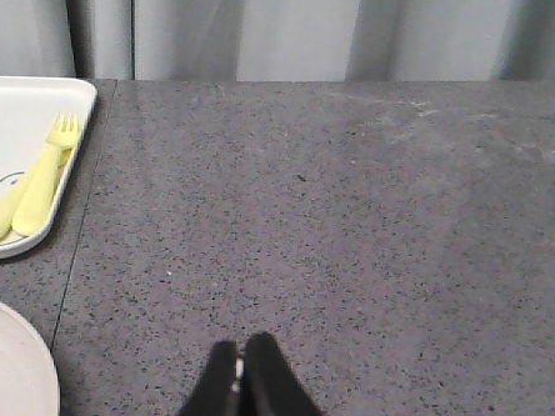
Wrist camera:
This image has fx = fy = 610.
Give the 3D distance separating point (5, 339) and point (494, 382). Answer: 10.6 inches.
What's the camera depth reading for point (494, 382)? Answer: 13.8 inches.
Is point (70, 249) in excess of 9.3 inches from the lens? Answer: Yes.
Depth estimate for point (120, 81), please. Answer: 24.9 inches.
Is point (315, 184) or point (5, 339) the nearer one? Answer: Point (5, 339).
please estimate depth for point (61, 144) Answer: 19.5 inches.
